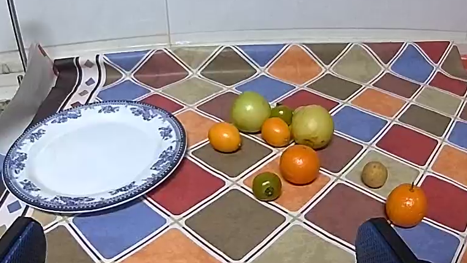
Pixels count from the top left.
Which direction, right or left, gets the plate located at [94, 157] over to the big orange located at [298, 162]? right
Considering only width, is the big orange located at [298, 162] too wide to pass between fingers opened to 0.028 m? yes
Hey, how would you shift the plate located at [94, 157] so it ends up where the green fruit located at [250, 110] is? Use the camera's left/right, up/down and forward/back. 0.182 m to the right, then 0.055 m up, then 0.010 m forward
Should the green fruit located at [250, 110] go down or up in the frame in order to reach the big orange located at [298, 162]? down
